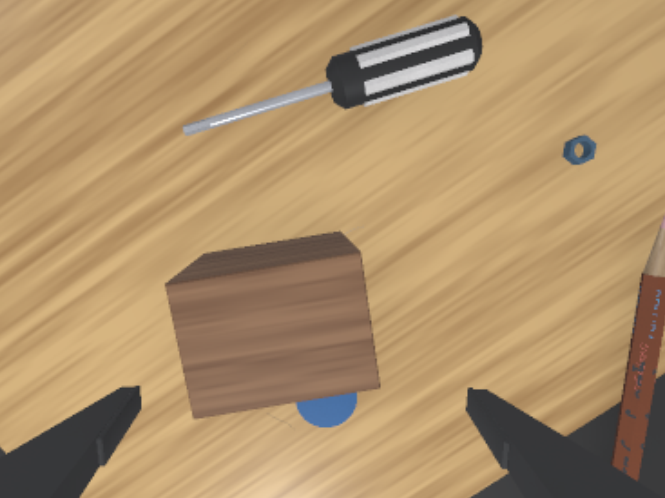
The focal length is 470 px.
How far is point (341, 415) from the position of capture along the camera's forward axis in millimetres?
173

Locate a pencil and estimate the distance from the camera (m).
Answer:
(644,355), 0.193 m

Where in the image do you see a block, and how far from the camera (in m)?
(274, 325), 0.129 m

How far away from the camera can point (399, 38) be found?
0.532ft

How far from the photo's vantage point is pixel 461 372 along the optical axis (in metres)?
0.198

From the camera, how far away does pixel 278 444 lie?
0.195m

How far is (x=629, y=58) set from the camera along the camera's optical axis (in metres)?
0.186

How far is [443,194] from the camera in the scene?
18.7 centimetres

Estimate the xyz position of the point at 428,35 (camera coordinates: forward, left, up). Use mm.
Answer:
(160, -31, 71)

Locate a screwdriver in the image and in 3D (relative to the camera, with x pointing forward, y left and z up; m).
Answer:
[381, 69], at (0.160, -0.016, 0.060)

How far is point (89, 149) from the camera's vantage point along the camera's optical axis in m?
0.173

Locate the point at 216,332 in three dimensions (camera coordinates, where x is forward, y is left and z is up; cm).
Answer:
(12.7, 3.3, -2.3)

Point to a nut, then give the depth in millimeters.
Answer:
[584,143], 187 millimeters

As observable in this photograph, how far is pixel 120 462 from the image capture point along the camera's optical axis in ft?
0.624
